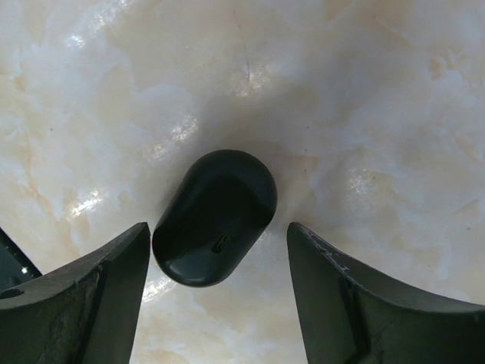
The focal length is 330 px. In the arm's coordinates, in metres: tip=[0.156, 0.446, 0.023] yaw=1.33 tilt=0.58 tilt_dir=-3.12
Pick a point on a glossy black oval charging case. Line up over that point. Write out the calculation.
Glossy black oval charging case: pixel (216, 218)
Where the gripper would land: (218, 227)
Gap right in the image: about 0.002 m
Gap up in the image: about 0.012 m
Image right, in the arm's axes = (cos(yaw), sin(yaw)) = (cos(1.33), sin(1.33)) = (0.238, 0.971)
Image up, in the arm's axes = (-sin(yaw), cos(yaw)) = (-0.971, 0.238)
Move = gap right * image right + gap up * image up = 0.002 * (0.238, 0.971) + 0.012 * (-0.971, 0.238) = (-0.011, 0.005) m
Target = tip + move = (0.156, 0.446) + (-0.011, 0.005) = (0.145, 0.451) m
Length of the move = sqrt((-0.011)^2 + 0.005^2) = 0.012 m
Lined up before moving (within 0.02 m)? 0.012 < 0.02, so yes
